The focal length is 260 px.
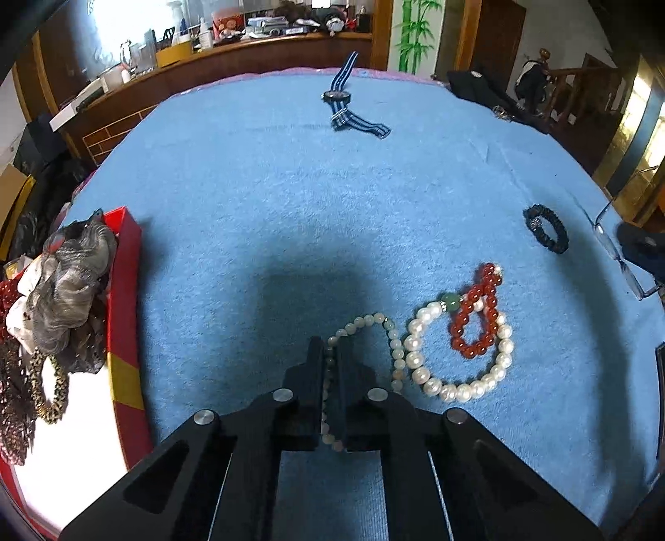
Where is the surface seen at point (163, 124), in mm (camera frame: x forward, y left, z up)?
(299, 278, 257)

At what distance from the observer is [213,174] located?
20.8 cm

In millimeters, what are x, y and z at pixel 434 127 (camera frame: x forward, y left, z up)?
(274, -137, 199)

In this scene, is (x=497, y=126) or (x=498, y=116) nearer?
(x=497, y=126)

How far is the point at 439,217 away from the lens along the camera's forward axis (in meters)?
0.181

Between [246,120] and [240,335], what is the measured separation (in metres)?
0.277

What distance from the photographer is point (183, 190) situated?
19.8 cm

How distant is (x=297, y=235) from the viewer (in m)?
0.168

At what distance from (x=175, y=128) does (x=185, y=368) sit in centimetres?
35.1

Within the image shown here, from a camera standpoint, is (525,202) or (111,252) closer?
(111,252)

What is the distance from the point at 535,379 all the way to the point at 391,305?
0.111 m

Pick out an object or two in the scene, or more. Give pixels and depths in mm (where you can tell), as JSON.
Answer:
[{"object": "grey scrunchie", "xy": [71, 283]}, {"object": "pale bead bracelet", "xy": [376, 333]}, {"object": "black braided bracelet", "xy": [545, 229]}, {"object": "red bead bracelet", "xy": [476, 321]}, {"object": "blue striped wristwatch", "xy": [345, 108]}, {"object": "red-walled tray", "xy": [125, 316], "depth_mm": 115}]

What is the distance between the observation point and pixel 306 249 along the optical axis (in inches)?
6.41

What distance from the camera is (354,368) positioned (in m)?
0.097

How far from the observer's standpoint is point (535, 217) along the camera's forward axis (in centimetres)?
18.4

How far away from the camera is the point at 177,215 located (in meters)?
0.181
